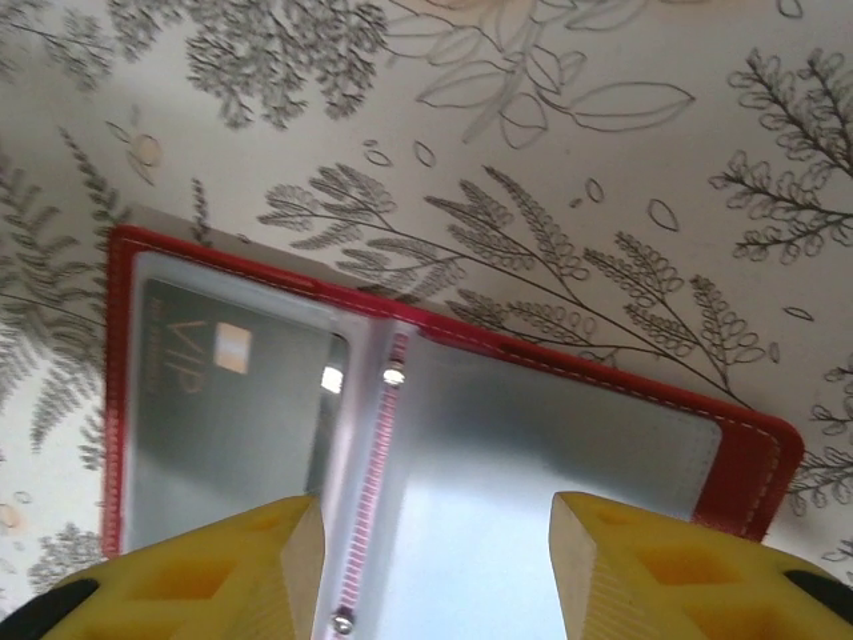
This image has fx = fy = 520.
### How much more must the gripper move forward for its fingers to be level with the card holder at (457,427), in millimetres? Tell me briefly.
24 mm in the pointing direction.

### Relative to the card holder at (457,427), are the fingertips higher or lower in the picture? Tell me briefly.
In the picture, the fingertips appear lower than the card holder at (457,427).

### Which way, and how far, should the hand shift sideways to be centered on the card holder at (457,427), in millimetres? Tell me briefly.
Best guess: 5 mm to the right.

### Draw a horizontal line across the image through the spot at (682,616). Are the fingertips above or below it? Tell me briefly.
The fingertips appear above the spot at (682,616) in the image.

